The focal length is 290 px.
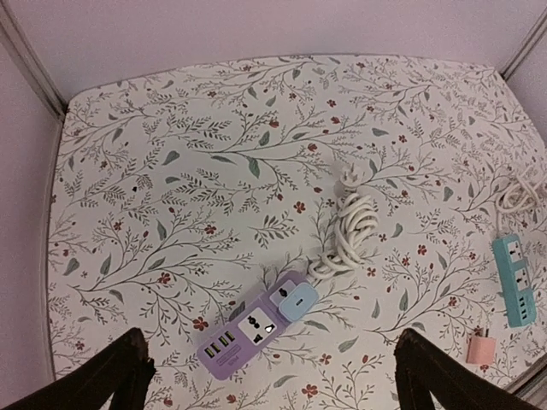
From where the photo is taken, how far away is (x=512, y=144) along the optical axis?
50.7cm

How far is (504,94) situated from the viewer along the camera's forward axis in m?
0.584

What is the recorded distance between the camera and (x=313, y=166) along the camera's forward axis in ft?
1.439

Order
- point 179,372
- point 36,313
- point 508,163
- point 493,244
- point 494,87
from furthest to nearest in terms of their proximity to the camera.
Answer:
point 494,87 > point 508,163 > point 493,244 > point 36,313 > point 179,372

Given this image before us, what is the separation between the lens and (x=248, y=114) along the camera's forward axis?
1.548 feet

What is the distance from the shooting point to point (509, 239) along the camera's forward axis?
1.238 feet

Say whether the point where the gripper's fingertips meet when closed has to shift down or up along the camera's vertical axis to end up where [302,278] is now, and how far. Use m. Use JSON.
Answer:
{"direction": "down", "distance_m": 0.040}

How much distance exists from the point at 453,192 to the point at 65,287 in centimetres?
63.8

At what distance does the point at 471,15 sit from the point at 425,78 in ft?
0.683

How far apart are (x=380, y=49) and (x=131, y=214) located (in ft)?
1.965

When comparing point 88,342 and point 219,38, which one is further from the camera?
point 219,38

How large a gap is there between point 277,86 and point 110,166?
0.320m

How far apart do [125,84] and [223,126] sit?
0.236 metres

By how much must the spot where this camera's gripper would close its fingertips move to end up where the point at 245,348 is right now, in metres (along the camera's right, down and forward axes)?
(-0.029, 0.116, 0.210)

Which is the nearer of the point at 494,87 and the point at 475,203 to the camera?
the point at 475,203

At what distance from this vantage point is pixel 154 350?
12.49 inches

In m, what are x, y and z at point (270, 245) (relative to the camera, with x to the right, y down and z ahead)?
(0.000, 0.060, 0.385)

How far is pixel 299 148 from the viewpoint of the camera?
1.478 ft

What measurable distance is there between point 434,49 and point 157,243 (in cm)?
72.7

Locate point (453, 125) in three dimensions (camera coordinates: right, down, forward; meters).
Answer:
(0.375, -0.153, 0.505)

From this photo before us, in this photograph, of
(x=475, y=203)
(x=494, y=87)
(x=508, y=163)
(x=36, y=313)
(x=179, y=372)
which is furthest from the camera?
(x=494, y=87)

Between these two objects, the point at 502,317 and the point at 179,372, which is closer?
the point at 179,372

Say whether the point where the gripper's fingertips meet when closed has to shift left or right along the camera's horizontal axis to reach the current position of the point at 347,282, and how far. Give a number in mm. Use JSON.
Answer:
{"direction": "right", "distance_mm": 102}

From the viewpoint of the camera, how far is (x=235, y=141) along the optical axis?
0.448m

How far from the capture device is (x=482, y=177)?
18.09 inches

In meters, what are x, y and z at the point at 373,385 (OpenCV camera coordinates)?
(0.136, 0.244, 0.314)

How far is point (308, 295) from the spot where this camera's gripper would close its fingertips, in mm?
208
